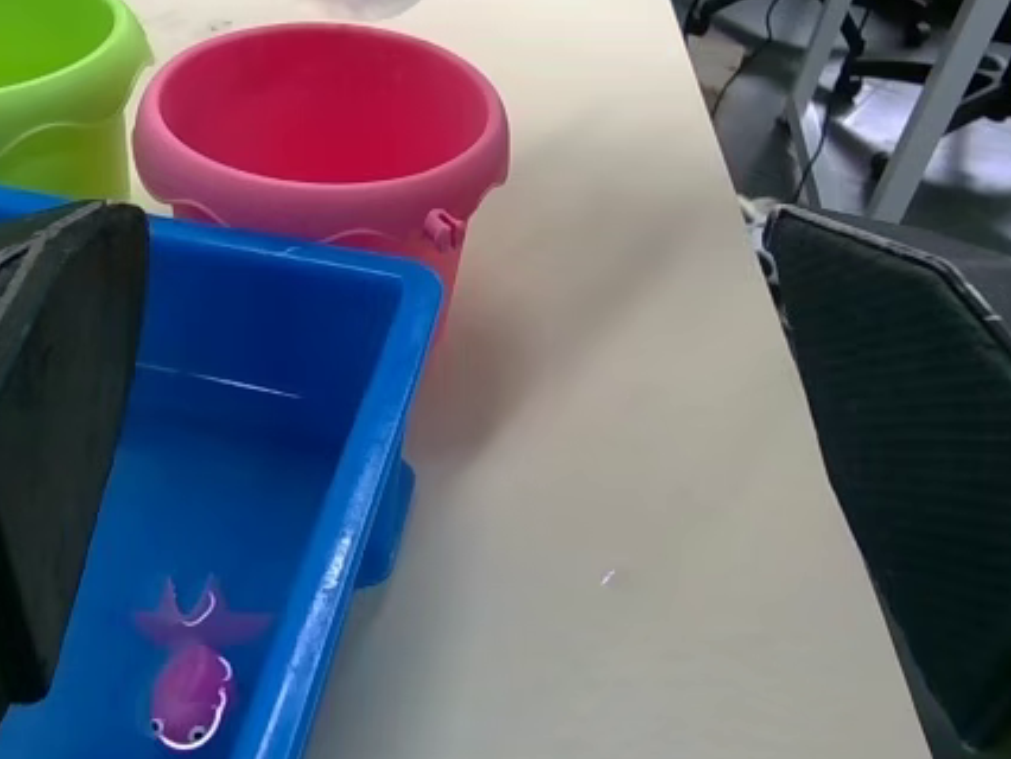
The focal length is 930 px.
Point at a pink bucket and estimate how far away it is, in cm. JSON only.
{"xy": [319, 131], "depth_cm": 32.8}
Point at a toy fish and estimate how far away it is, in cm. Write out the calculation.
Position in the image: (193, 686)
Opposite edges: (149, 730), (217, 587)
Span in the image = √((217 - 149)² + (730 - 587)²) = 158 px
Real span ≈ 3.7 cm
Distance from the camera = focal length · real span / span in the image = 930 · 3.7 / 158 = 21.8 cm
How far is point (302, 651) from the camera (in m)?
0.153
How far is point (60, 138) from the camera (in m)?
0.283
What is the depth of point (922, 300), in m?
0.073
